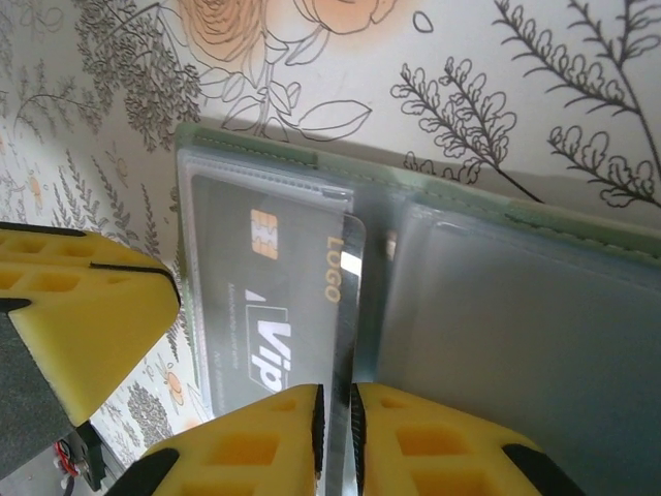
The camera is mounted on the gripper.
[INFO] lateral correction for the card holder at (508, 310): right
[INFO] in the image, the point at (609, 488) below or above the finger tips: below
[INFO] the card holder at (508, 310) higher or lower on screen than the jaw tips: higher
